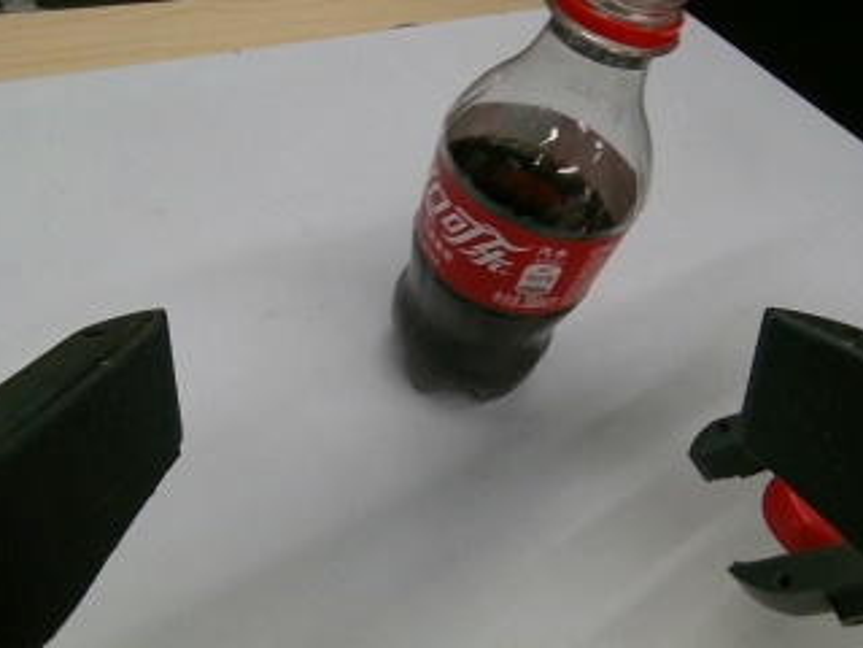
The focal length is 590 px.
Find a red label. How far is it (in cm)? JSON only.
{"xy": [527, 274], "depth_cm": 16.6}
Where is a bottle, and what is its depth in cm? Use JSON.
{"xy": [532, 195], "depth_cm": 15.3}
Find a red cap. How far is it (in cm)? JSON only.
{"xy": [645, 36], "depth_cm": 13.5}
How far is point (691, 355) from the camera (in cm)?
27.5
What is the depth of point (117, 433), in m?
0.076
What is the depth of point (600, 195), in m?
0.154
